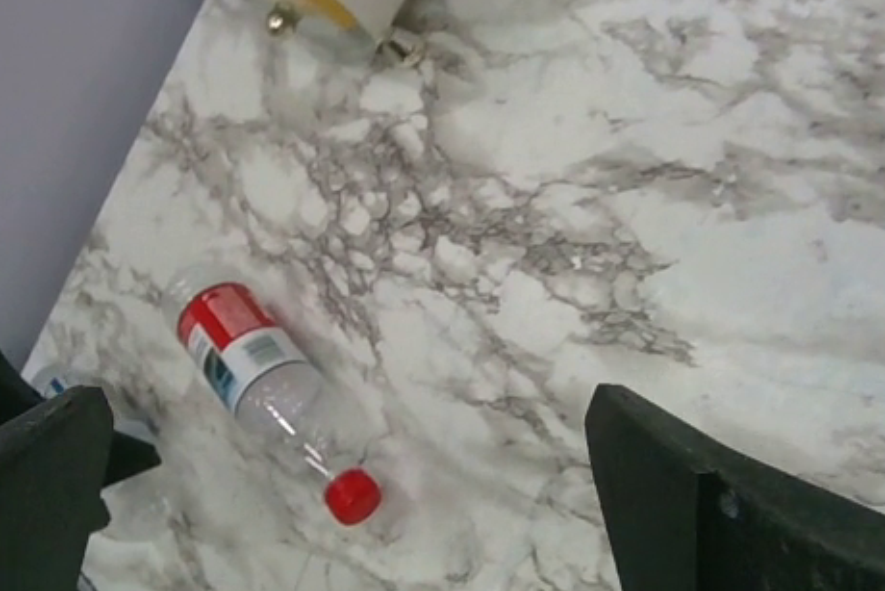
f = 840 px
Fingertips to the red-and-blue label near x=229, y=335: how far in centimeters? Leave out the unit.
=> 41.6
